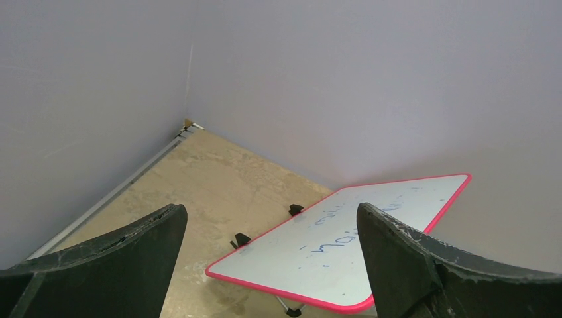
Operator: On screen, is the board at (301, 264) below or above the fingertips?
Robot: Below
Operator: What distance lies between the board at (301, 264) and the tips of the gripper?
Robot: Approx. 24.3 cm
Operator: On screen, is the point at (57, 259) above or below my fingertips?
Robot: Below
